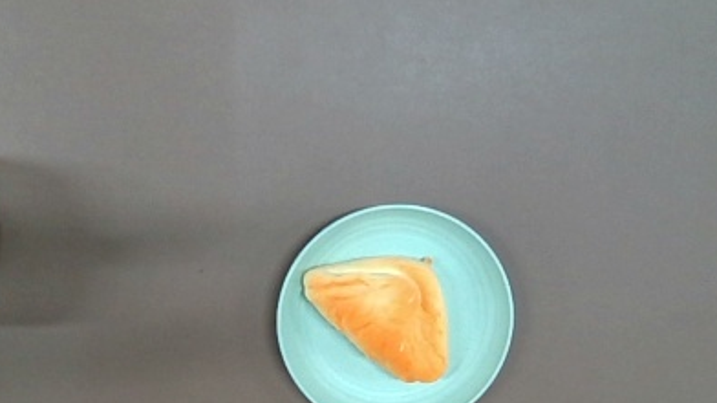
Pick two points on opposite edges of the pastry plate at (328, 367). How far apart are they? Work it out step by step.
Physical span ≈ 20.0 cm
Edge pixels: (277, 319), (513, 319)
Span in pixels = 513 - 277 = 236 px
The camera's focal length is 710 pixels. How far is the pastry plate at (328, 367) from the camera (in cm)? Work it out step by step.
Depth = focal length * physical span / span in pixels = 710 * 20.0 / 236 = 60.2 cm
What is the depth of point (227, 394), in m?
0.623
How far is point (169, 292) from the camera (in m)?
0.606
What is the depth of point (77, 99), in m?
0.576
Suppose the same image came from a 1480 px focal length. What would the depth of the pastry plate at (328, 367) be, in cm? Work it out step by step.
Depth = focal length * physical span / span in pixels = 1480 * 20.0 / 236 = 125.4 cm
